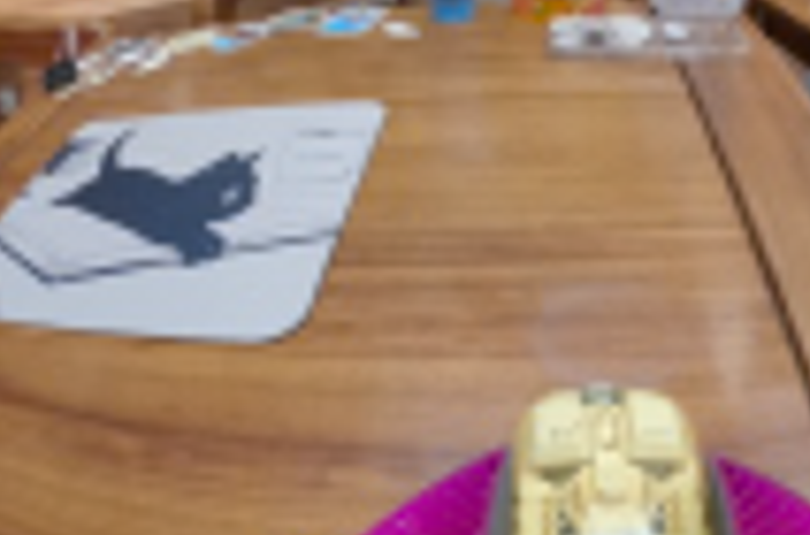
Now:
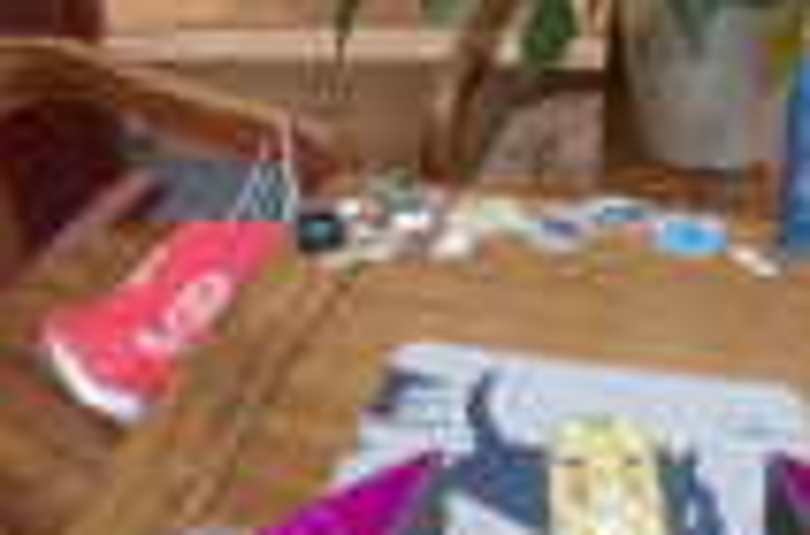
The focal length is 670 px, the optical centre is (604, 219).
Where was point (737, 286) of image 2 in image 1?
[376, 48]
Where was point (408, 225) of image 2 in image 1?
[127, 59]
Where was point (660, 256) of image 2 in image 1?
[318, 39]
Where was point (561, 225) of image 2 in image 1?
[242, 34]
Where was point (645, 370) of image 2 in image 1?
[254, 109]
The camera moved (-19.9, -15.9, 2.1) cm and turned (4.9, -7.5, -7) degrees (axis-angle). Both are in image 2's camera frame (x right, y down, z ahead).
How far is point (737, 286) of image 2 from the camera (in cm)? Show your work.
In image 1: (376, 48)
Lens distortion: too large to triangulate
Depth by eye ≈ 49.8 cm
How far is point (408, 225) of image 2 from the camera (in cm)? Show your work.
In image 1: (127, 59)
Lens distortion: too large to triangulate
Depth by eye ≈ 54.0 cm
